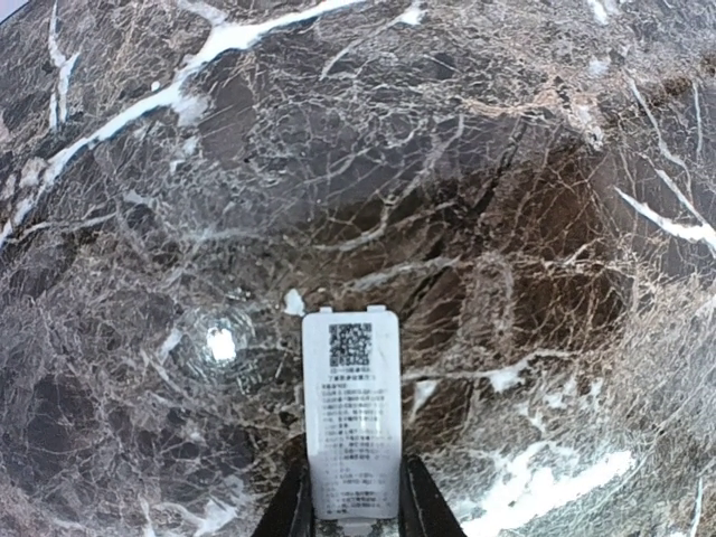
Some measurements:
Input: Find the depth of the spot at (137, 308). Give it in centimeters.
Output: approx. 9.9 centimeters
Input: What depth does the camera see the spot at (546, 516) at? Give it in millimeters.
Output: approx. 93 millimeters
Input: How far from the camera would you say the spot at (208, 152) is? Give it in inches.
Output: approx. 4.0 inches
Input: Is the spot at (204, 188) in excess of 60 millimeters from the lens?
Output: yes
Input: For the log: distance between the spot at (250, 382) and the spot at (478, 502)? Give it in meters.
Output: approx. 0.075 meters
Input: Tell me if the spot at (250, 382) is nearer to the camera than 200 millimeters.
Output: yes
